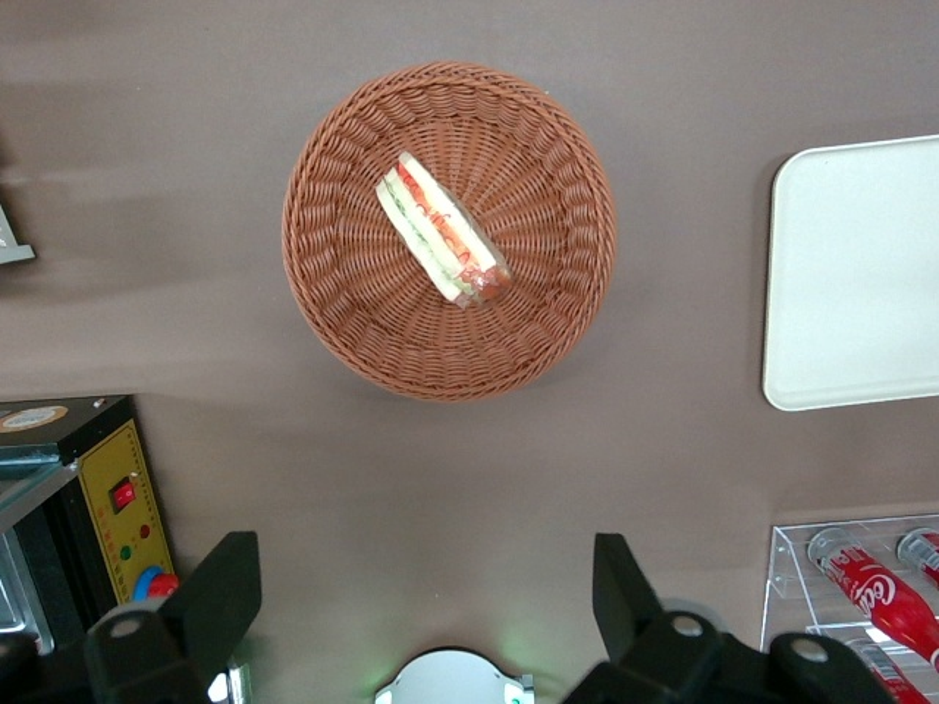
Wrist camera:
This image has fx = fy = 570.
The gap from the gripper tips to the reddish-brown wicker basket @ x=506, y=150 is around 16.9 in.
